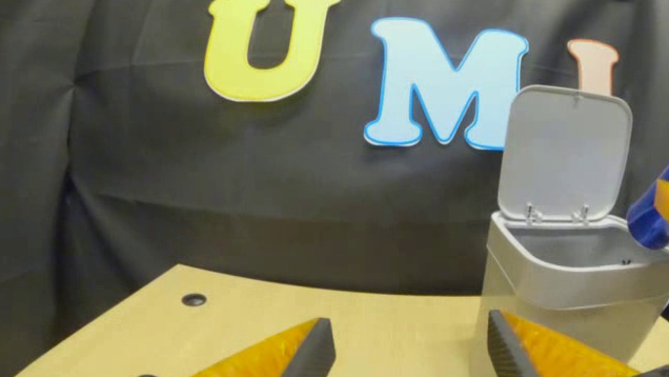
Q1. Determine whether the spot at (428, 218) is positioned farther from the camera than the spot at (148, 238). Answer in JSON.
A1. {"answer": false}

Q2. If you stretched a string from the spot at (487, 58) straight to the spot at (380, 172), how long would it be? Give it in cm. No need to be exact. Answer in JSON.
A2. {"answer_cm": 40}

Q3. Taking 60 cm as the threshold, is the spot at (179, 201) beyond it from the camera? Answer in JSON.
A3. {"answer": true}

Q4. What distance separates the spot at (487, 58) from the camera? Give it in cm. No need to be exact. Answer in JSON.
A4. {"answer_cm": 67}

Q5. What's the distance from my viewpoint to the spot at (629, 59)? Give it in cm. No need to be exact. Answer in JSON.
A5. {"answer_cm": 62}

Q6. What is the depth value of the spot at (428, 192)? Give it in cm. No need to be exact. Answer in JSON.
A6. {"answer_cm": 75}

Q7. Find the depth of the spot at (380, 172). Give it in cm. No need to be exact. Answer in JSON.
A7. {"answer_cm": 75}

